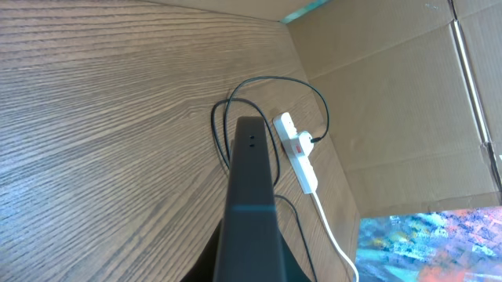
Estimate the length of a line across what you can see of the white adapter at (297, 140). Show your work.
Real size ≈ 20.4 cm
Opposite edges: (285, 113), (317, 185)
Size in the image = sqrt((317 - 285)^2 + (185 - 113)^2) = 79 px
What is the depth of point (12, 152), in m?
0.20
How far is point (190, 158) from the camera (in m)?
0.36
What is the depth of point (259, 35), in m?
0.67
